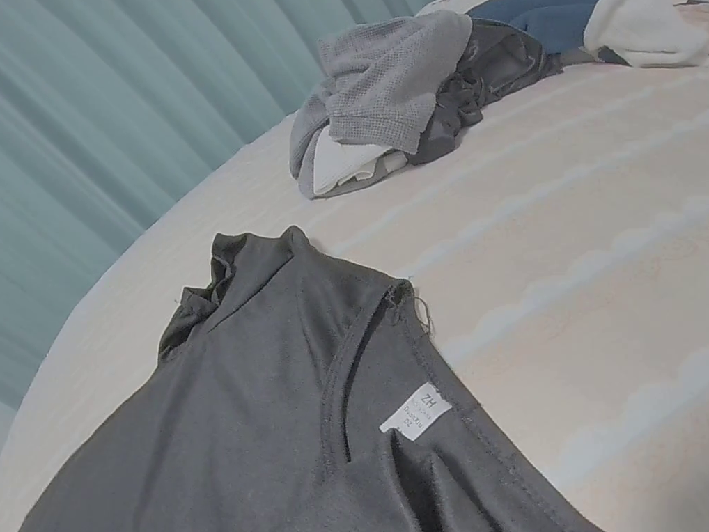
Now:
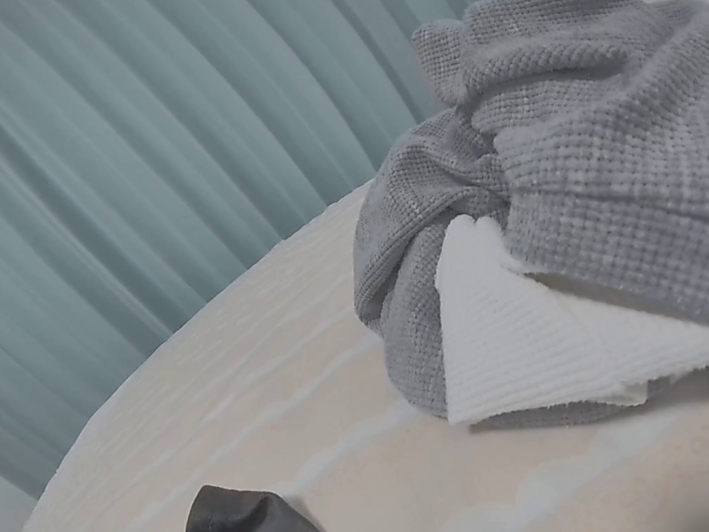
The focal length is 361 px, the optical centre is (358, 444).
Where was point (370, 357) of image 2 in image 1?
[296, 192]
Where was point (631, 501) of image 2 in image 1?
[364, 201]
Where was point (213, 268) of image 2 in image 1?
[182, 172]
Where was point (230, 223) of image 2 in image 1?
[200, 133]
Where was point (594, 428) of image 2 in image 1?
[362, 189]
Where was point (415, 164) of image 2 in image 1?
[314, 103]
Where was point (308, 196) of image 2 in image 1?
[269, 108]
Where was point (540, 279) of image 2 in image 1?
[338, 142]
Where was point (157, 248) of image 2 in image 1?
[133, 156]
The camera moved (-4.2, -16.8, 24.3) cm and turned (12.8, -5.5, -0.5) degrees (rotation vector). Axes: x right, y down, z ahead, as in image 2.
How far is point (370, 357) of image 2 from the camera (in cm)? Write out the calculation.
Match in image 1: (296, 192)
Lens distortion: too large to triangulate
Estimated depth: about 21.9 cm
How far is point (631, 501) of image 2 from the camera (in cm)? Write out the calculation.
Match in image 1: (364, 201)
Lens distortion: too large to triangulate
Estimated depth: about 8.9 cm
